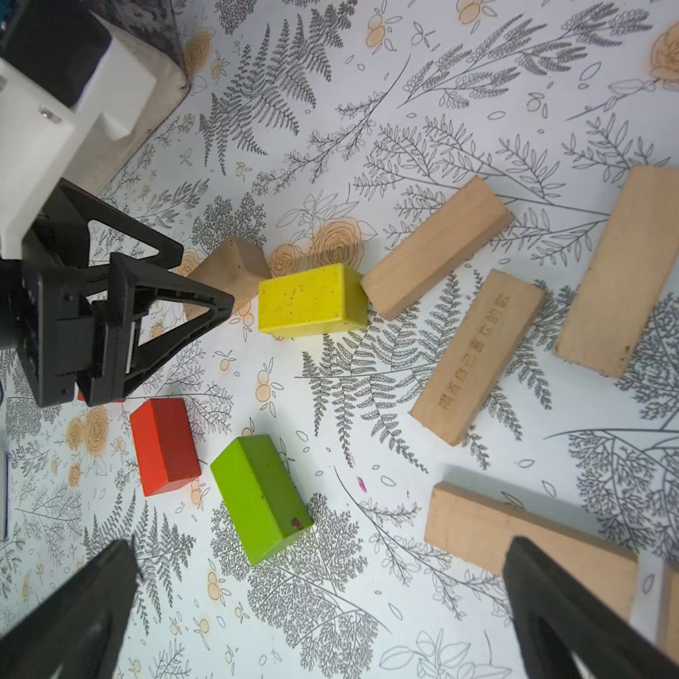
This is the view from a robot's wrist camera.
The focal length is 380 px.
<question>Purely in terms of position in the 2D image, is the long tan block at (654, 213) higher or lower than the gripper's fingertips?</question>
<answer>higher</answer>
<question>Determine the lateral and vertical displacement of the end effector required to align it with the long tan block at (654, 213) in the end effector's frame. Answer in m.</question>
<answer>right: 0.129 metres / up: 0.064 metres</answer>
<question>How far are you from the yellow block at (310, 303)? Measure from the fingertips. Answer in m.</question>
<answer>0.137 metres</answer>
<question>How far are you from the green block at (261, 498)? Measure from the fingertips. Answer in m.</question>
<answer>0.127 metres</answer>
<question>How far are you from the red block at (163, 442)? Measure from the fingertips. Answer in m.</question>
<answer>0.211 metres</answer>
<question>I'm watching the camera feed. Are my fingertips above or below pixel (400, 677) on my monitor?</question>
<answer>above</answer>
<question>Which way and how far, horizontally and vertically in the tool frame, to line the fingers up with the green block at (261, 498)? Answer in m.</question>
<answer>left: 0.031 metres / down: 0.082 metres</answer>
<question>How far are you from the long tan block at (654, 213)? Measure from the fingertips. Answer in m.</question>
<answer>0.169 metres</answer>
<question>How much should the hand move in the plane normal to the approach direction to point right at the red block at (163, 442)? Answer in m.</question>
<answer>left: 0.111 metres / down: 0.095 metres</answer>
